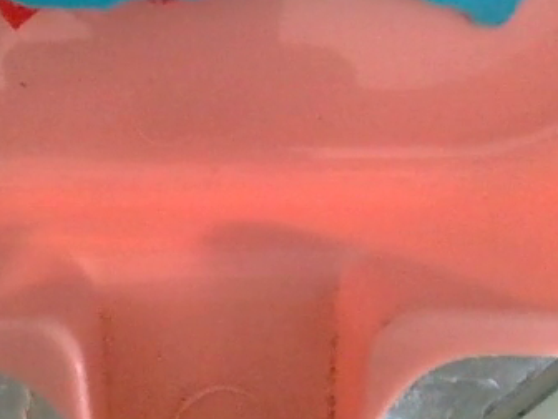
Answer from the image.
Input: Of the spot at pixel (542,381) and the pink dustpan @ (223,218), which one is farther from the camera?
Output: The spot at pixel (542,381).
